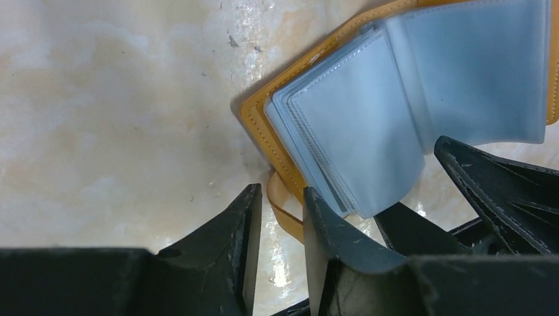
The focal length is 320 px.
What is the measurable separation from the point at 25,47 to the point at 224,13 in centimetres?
7.0

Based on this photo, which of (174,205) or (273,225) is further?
(273,225)

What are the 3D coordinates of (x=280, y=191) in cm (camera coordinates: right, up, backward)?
(0.1, -1.8, -17.6)

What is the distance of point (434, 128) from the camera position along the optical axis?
0.597ft

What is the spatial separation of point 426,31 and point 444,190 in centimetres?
14.5

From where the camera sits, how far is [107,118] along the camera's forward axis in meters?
0.124

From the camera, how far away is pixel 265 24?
0.136 meters

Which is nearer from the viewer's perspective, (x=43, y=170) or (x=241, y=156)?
(x=43, y=170)

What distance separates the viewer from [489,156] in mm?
157

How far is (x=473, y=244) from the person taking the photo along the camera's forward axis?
301 mm

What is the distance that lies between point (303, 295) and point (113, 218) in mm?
140

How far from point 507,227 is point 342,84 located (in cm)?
9.3

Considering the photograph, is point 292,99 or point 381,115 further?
point 381,115

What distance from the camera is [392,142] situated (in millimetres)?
176

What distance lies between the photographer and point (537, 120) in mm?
146

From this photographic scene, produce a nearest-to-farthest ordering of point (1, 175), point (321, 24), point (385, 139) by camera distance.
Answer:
point (1, 175) → point (321, 24) → point (385, 139)

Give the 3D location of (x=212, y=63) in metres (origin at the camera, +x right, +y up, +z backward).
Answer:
(-0.028, 0.039, -0.133)

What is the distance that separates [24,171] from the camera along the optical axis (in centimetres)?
11.9

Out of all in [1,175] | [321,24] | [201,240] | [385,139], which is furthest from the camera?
[385,139]

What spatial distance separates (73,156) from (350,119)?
122 millimetres

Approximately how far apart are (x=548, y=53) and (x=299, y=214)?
136 millimetres

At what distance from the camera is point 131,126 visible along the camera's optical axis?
0.129 metres

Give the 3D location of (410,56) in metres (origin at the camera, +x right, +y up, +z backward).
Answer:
(0.065, 0.050, -0.157)
